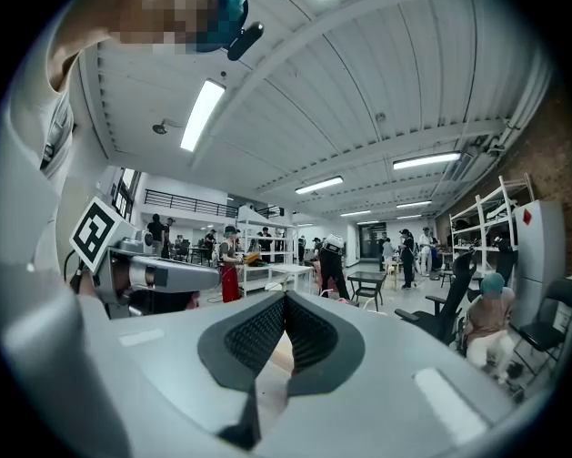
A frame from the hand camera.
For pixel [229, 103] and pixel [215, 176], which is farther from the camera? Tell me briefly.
Farther: pixel [215, 176]
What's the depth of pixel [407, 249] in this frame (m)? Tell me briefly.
Looks like 2.85m.
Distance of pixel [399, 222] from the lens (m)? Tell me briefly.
The depth is 4.60m.
